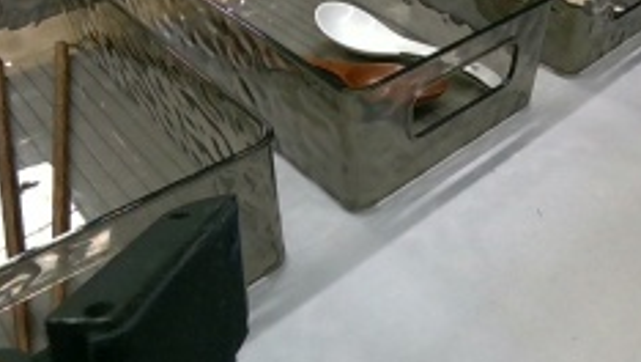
Estimate the camera's range to the spot at pixel (332,185).
approximately 30.8 centimeters
Estimate the camera's range to the spot at pixel (406,256).
approximately 28.5 centimeters
Estimate the camera's range to the spot at pixel (201,319).
approximately 8.0 centimeters
Estimate the camera's range to the spot at pixel (143,283).
approximately 7.0 centimeters
